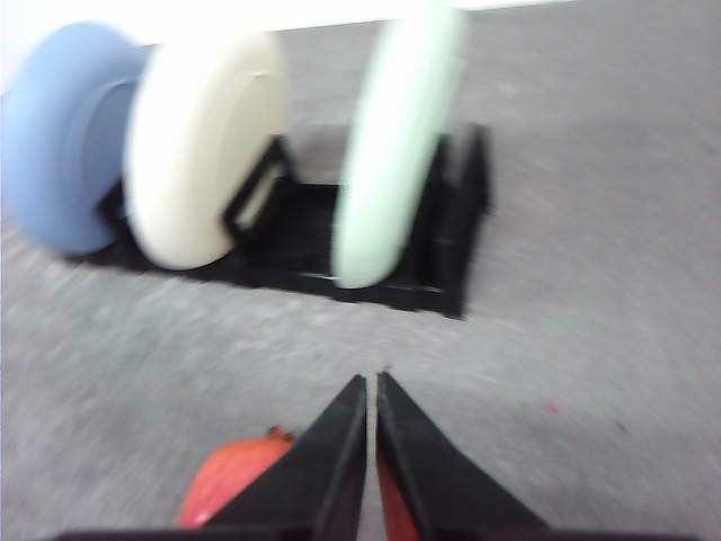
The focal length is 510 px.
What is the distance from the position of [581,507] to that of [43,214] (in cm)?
40.7

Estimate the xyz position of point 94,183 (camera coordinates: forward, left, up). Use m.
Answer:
(0.410, 0.221, 0.069)

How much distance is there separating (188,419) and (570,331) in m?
0.264

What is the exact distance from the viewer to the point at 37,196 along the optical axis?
14.57 inches

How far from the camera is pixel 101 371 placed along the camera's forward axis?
0.400 meters

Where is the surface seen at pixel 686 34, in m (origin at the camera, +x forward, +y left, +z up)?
(0.515, -0.320, 0.238)

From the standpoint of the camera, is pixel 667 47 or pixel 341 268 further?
pixel 667 47

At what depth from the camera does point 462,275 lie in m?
0.349

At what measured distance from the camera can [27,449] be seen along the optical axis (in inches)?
14.45

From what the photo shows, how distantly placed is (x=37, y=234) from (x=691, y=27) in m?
0.638

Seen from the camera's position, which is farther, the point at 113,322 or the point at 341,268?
the point at 113,322

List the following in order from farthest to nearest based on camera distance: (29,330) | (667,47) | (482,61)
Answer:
(482,61) → (667,47) → (29,330)

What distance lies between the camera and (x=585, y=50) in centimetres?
53.9

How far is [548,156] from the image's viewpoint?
44.5cm

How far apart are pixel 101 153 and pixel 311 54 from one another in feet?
1.189

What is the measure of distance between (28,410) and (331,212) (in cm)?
28.5

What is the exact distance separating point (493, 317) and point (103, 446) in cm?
28.4

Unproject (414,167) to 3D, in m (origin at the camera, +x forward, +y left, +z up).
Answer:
(0.265, -0.023, 0.053)

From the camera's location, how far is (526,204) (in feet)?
1.359

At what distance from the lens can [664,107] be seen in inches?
17.78

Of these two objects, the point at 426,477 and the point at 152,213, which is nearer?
the point at 426,477

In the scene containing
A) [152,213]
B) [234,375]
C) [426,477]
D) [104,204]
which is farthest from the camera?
[104,204]

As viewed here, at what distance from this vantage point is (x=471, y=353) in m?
0.338
